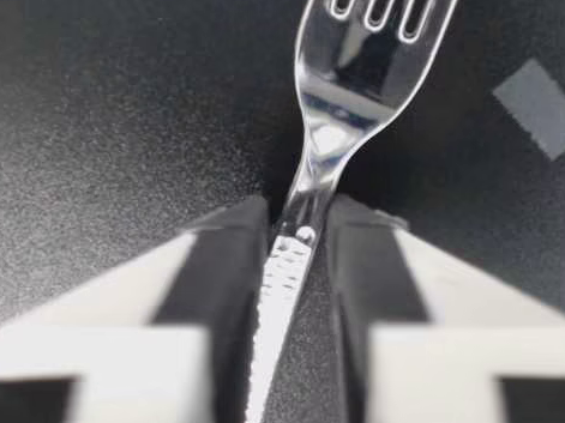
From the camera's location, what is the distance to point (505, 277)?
0.543 feet

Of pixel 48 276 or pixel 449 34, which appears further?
pixel 48 276

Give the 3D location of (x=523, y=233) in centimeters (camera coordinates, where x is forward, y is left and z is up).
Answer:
(16.1, -5.1, -0.5)

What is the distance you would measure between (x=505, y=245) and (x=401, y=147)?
0.102 ft

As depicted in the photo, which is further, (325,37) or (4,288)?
(4,288)

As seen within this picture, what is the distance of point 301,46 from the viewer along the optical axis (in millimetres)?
150

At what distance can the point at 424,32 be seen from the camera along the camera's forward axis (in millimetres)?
144

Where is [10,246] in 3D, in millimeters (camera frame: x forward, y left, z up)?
(179, 64, -8)

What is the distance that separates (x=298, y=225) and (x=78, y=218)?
50 mm

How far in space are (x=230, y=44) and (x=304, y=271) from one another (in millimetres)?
51

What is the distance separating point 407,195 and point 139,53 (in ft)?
0.205

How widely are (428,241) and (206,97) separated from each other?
56 mm

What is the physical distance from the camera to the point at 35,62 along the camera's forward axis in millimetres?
160

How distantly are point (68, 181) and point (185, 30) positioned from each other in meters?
0.044

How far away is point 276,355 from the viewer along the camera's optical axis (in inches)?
7.07

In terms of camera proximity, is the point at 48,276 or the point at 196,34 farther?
the point at 48,276

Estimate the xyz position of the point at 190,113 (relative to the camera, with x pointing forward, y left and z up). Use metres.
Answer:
(0.160, 0.019, 0.021)

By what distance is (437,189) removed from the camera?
159 mm

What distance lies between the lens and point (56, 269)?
18.0 cm

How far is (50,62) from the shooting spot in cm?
16.0

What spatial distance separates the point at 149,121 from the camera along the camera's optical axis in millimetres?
162
